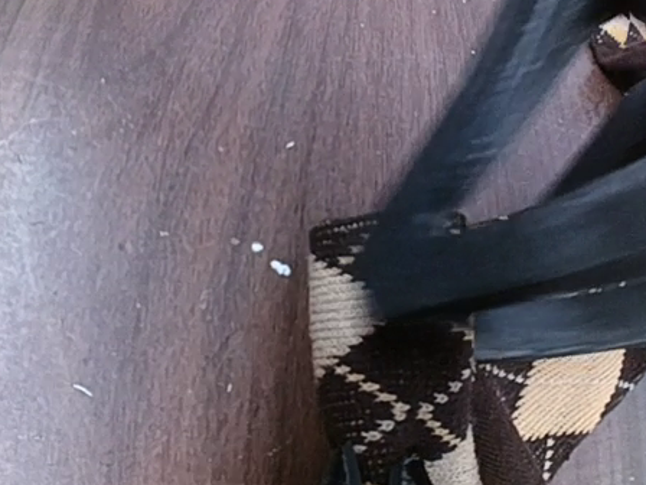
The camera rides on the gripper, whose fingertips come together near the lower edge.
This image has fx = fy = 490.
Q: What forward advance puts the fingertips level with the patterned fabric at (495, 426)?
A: 0.5 in.
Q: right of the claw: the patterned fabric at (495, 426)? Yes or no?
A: Yes.
